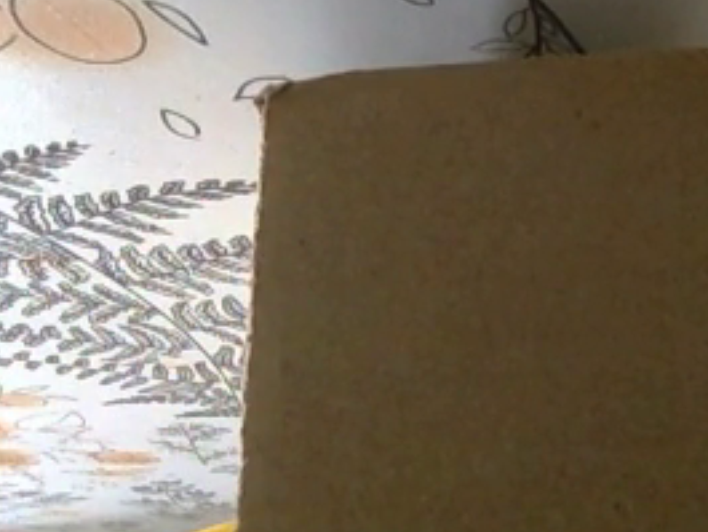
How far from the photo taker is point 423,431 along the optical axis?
75 mm

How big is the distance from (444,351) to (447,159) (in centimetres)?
1.4

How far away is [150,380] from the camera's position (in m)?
0.219

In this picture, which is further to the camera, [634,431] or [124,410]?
[124,410]

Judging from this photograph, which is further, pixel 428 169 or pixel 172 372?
pixel 172 372

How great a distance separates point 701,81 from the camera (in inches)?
2.97

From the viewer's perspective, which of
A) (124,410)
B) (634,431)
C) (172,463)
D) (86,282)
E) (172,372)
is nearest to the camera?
(634,431)

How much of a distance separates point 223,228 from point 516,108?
0.228 ft

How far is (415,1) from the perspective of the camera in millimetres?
89

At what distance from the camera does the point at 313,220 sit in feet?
0.263

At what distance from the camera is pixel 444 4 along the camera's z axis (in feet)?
0.293

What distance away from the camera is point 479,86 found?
7.9 centimetres

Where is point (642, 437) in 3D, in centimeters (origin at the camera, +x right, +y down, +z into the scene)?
(2.0, 1.2, 7.2)

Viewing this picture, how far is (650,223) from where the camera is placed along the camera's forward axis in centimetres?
7.4

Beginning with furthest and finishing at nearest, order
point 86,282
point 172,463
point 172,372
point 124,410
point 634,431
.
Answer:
point 172,463 → point 124,410 → point 172,372 → point 86,282 → point 634,431

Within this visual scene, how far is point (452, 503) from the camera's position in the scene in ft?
0.241

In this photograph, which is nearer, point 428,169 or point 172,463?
point 428,169

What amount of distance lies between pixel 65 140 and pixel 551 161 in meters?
0.061

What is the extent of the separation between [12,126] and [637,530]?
7.7 centimetres

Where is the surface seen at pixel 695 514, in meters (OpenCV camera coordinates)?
(0.023, 0.017, 0.070)

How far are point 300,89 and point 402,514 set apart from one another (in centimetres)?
3.3

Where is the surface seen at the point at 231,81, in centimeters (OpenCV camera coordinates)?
(-1.2, -1.8, 10.4)
